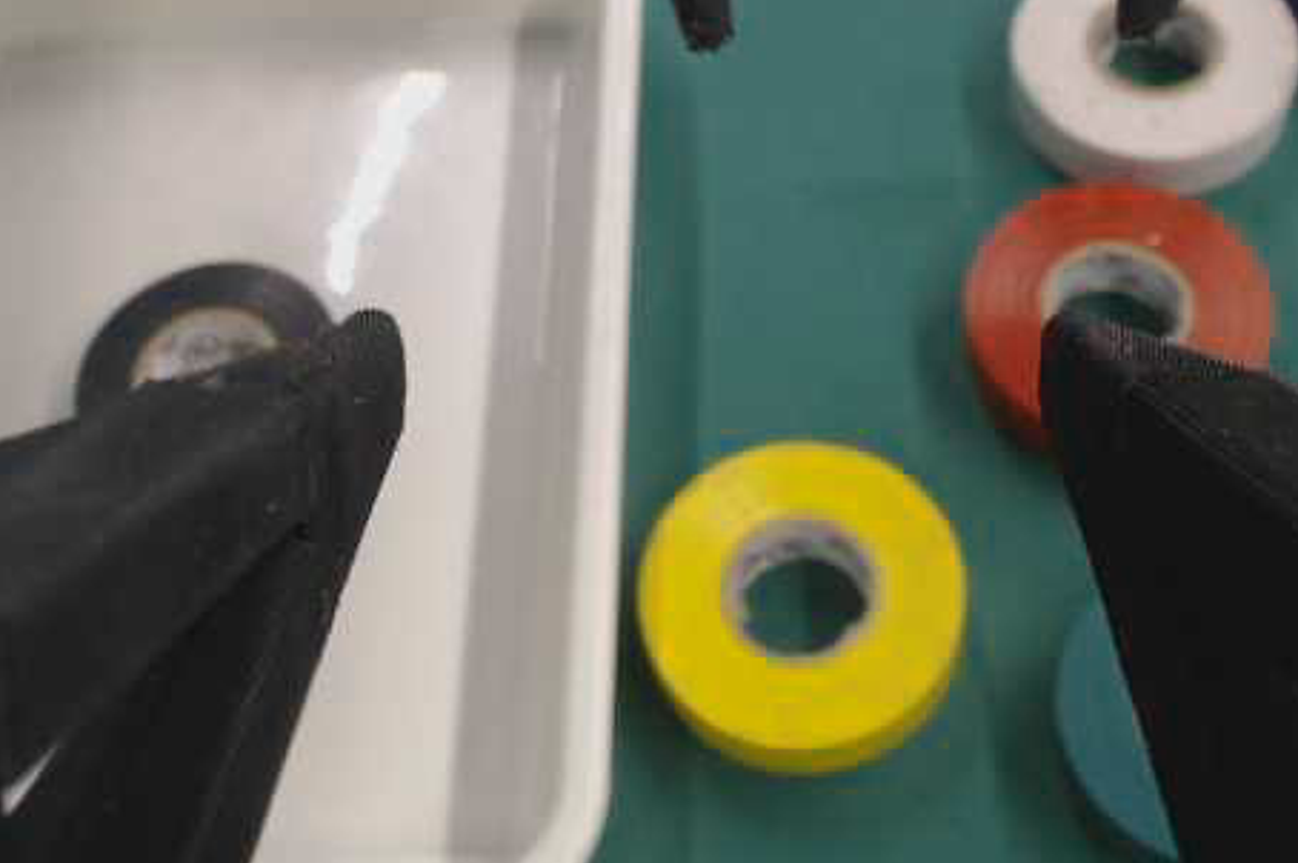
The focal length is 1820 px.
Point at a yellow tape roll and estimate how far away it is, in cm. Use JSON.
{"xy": [787, 712], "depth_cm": 39.7}
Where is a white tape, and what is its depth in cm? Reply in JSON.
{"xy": [1187, 135], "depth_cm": 47.2}
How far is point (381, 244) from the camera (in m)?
0.496
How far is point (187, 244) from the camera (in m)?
0.502
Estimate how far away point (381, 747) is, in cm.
41.9
